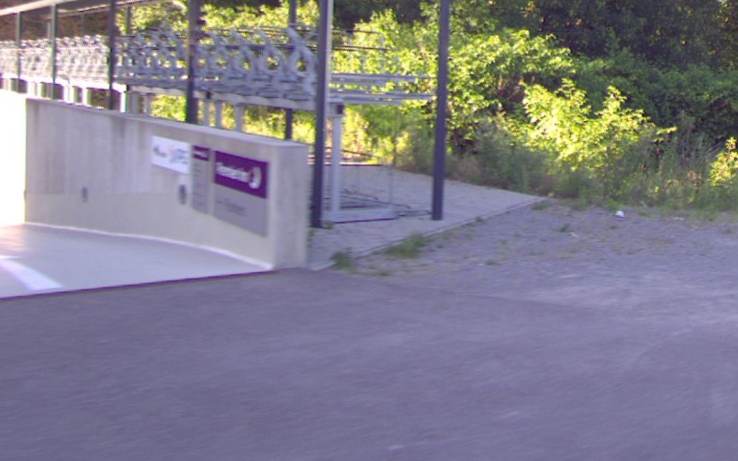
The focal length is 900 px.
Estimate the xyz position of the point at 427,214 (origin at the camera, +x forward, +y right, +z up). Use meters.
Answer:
(10.46, 0.70, 0.18)

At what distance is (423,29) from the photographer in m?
27.7

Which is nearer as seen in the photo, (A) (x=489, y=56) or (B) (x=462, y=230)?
(B) (x=462, y=230)

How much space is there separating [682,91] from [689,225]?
18001mm

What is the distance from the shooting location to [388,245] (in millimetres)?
8321

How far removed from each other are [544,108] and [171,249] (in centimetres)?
1396

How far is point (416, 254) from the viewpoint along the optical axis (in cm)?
816

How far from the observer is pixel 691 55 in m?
30.1

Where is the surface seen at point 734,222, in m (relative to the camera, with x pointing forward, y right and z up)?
(10.68, 4.53, 0.06)

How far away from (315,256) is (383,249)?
2.31 feet

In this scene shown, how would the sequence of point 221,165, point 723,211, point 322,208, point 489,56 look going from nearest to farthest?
point 221,165 < point 322,208 < point 723,211 < point 489,56

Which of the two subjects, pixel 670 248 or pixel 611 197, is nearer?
pixel 670 248

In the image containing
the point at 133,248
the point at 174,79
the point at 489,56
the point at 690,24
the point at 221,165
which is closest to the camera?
the point at 221,165

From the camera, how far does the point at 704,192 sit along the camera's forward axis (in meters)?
12.7

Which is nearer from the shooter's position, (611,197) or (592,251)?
(592,251)

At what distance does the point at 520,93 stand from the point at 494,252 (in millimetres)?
15054

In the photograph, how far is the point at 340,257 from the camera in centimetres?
777

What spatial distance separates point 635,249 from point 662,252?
0.91 feet

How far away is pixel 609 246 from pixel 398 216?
2.47 meters

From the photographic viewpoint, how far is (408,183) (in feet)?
44.2

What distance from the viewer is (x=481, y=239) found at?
9101mm

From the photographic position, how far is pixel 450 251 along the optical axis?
8290 millimetres

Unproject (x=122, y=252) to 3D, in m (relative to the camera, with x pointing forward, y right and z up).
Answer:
(8.47, -2.15, -0.17)
